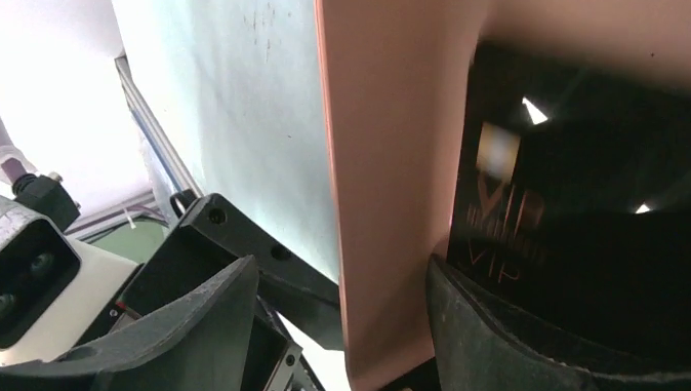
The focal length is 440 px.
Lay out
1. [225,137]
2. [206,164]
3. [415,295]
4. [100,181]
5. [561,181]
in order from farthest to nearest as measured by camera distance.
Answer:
[100,181], [206,164], [225,137], [415,295], [561,181]

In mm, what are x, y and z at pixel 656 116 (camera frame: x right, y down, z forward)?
(58, -15, 83)

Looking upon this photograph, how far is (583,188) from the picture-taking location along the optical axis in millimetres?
99

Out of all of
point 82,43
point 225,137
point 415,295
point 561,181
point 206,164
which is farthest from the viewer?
point 82,43

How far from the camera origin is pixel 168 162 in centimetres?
52.1

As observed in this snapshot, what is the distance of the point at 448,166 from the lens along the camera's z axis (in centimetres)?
12.9

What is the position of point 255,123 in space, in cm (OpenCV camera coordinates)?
(-5.1, -4.1, 25.5)

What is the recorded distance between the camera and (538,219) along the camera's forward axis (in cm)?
11.1

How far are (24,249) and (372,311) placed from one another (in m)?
0.122

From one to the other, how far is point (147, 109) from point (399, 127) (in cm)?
47.5

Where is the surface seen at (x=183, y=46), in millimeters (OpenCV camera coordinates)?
(-114, -104, 313)

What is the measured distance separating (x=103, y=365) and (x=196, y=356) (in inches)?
1.00

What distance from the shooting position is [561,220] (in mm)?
106

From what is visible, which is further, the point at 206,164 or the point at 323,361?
the point at 206,164

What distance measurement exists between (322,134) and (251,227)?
5.3cm

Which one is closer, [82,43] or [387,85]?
[387,85]

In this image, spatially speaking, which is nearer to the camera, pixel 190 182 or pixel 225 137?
pixel 225 137

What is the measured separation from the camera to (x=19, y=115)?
528mm

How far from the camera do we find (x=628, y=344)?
100 millimetres

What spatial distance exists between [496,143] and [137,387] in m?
0.096

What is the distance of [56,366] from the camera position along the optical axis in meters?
0.061

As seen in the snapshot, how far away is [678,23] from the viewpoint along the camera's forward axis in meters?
0.076
